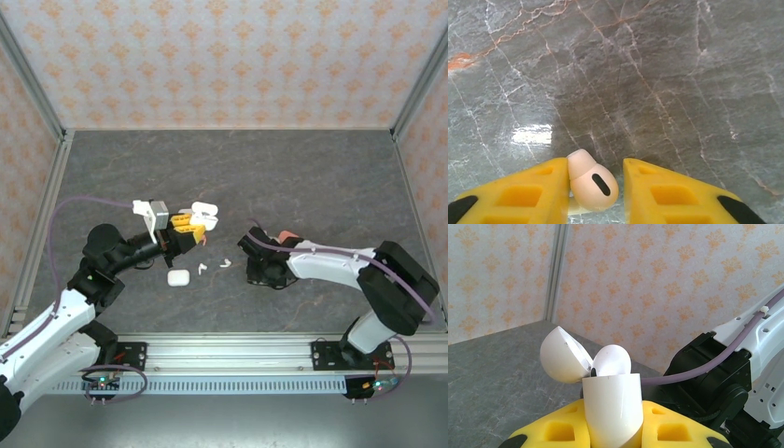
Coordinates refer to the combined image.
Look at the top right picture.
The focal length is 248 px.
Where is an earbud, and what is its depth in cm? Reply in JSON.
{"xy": [592, 185], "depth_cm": 8.3}
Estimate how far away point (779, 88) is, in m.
0.075
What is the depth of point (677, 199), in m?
0.071
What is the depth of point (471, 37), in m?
0.091
